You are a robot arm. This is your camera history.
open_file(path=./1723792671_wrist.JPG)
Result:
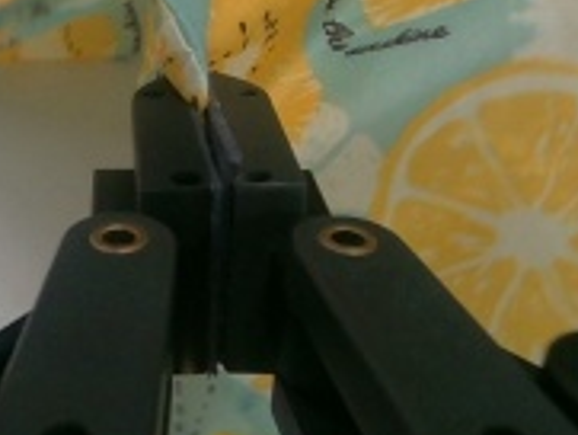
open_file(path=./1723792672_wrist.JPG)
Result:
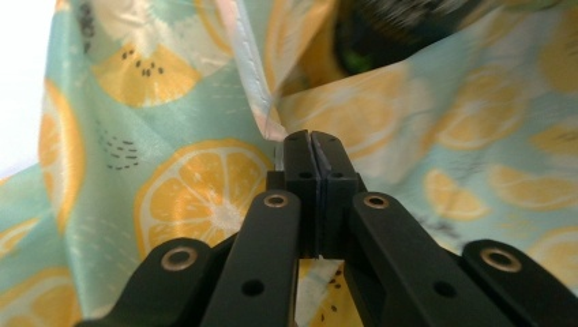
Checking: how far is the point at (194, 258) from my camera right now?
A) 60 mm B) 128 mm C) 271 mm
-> A
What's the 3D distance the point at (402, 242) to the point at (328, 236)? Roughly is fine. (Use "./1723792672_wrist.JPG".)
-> 27 mm.
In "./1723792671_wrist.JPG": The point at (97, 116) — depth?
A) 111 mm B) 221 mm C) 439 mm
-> B
